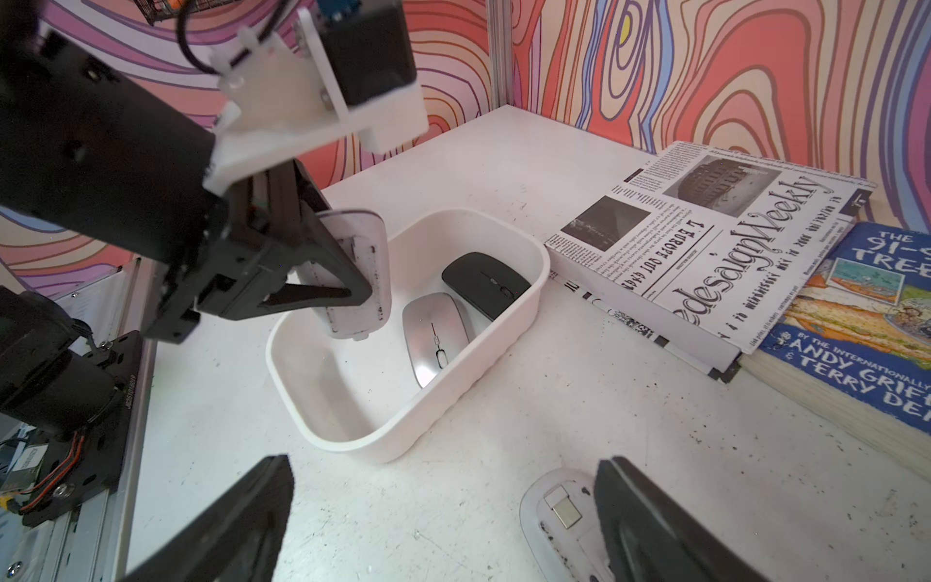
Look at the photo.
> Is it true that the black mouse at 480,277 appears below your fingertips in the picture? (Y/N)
N.
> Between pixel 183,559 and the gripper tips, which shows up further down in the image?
In the image, pixel 183,559 appears further down.
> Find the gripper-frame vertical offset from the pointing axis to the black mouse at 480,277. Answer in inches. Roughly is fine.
The gripper should go 2in down.
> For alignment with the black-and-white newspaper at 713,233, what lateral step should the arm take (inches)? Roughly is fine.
10in to the right, approximately.
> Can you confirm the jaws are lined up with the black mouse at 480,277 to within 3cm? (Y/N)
N
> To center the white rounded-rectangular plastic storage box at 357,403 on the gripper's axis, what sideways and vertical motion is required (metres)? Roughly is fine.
Go 0.09m to the left and 0.13m down.
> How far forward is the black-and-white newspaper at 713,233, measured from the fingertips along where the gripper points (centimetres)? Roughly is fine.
24cm or so.
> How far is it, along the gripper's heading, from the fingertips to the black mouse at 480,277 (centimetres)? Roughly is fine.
25cm more.
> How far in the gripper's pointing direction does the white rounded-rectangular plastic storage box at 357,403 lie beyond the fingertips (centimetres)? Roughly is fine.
16cm from the fingertips.
